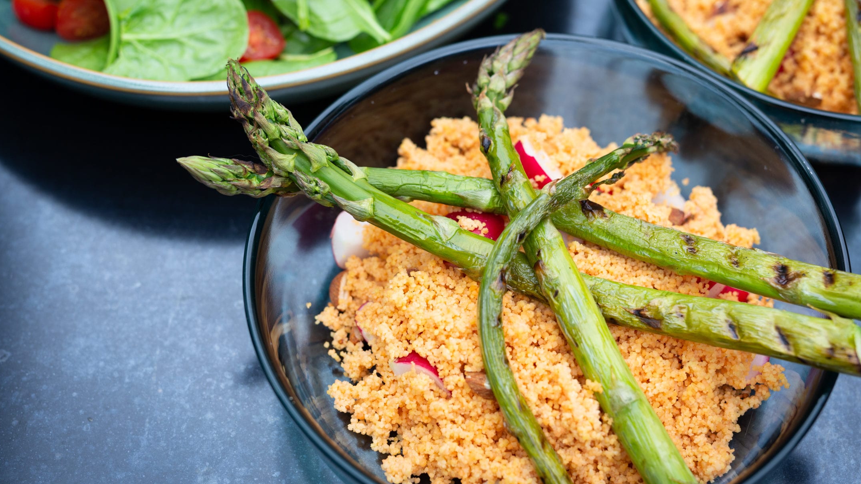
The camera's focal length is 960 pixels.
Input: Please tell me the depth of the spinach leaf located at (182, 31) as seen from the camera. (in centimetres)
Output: 28.8 centimetres
